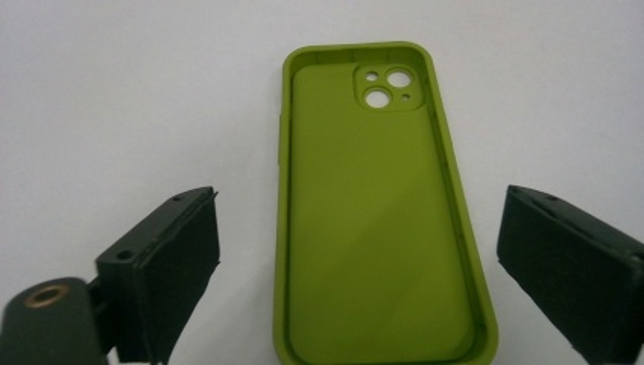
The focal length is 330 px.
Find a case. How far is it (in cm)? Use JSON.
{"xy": [380, 228], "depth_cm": 13.8}
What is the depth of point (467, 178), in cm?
14.8
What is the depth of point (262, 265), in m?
0.135
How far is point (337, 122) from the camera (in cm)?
16.4
